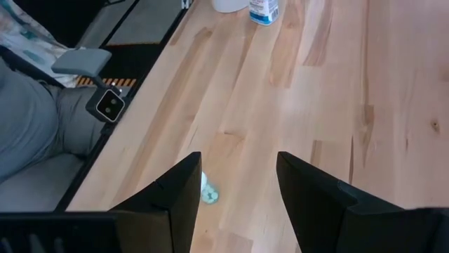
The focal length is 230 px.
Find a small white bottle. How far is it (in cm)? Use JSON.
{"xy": [267, 16], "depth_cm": 42.5}
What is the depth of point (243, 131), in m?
0.329
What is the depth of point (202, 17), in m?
0.520
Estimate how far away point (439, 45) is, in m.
0.318
